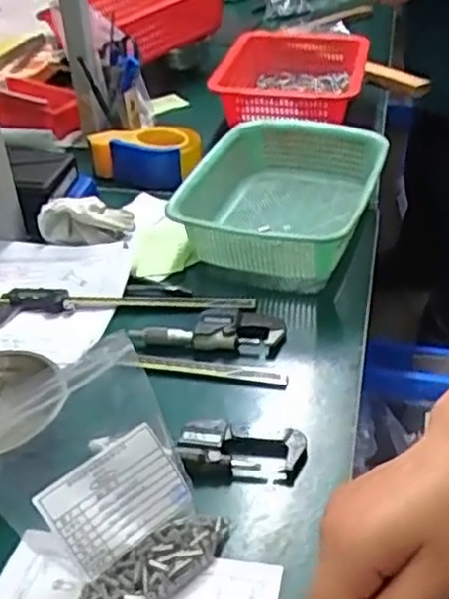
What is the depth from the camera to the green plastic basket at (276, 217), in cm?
91.7
